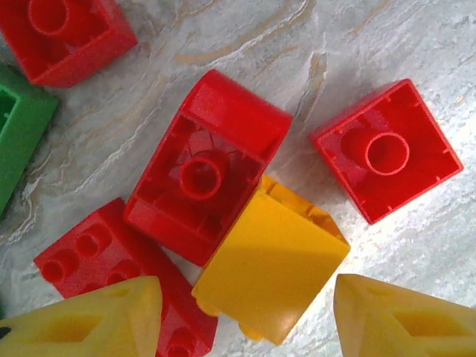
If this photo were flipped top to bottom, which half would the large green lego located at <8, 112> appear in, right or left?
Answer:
left
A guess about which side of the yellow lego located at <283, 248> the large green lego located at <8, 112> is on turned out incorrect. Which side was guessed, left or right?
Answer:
right
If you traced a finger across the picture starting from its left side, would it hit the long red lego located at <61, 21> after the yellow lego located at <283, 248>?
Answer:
no
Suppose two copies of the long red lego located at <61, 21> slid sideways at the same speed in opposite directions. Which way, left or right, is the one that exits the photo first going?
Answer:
left
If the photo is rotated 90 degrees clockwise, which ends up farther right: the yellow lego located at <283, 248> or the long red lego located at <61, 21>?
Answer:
the long red lego
